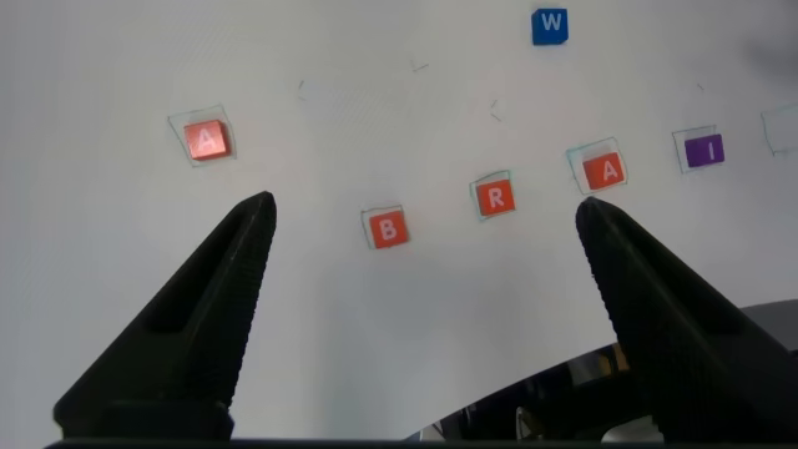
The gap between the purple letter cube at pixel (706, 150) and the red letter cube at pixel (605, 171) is 86 millimetres.
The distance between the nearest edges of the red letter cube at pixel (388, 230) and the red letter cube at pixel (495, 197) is 75 millimetres.
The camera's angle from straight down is 9 degrees.
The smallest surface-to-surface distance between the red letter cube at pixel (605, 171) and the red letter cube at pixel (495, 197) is 84 millimetres.
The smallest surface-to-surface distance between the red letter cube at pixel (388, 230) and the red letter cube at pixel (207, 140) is 135 millimetres.
